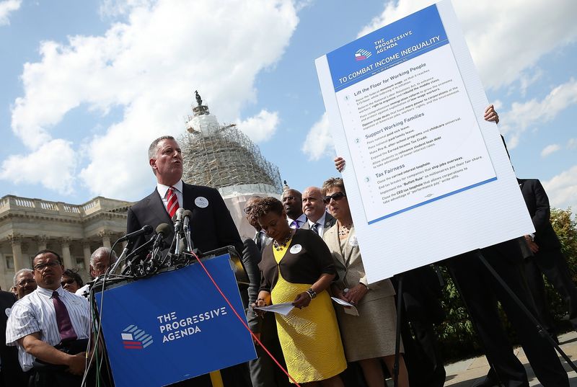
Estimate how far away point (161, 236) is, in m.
2.769
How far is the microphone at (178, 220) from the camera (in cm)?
275.9
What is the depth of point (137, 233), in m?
2.900
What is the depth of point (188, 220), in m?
2.756
